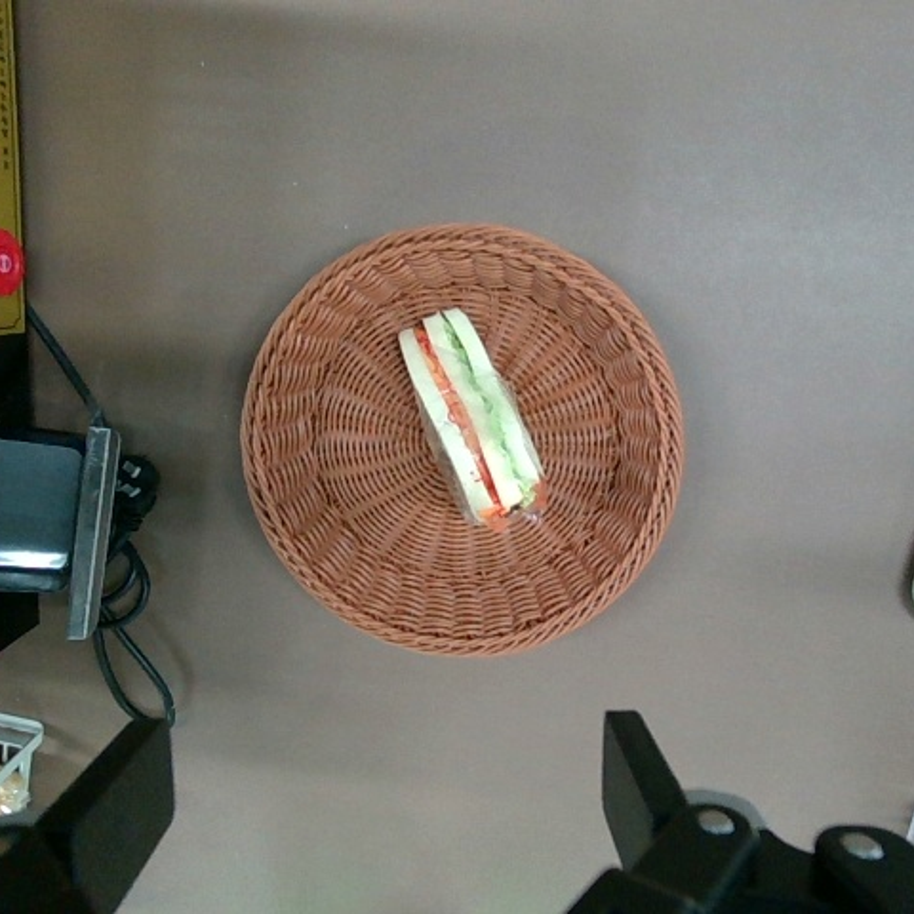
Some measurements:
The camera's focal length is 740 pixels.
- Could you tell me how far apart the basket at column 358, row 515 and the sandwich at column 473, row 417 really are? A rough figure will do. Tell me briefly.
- Around 15 cm, point to point.
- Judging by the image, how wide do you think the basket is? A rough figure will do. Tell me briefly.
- I'd estimate 29 cm.
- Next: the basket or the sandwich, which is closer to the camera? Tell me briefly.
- I'd say the sandwich.
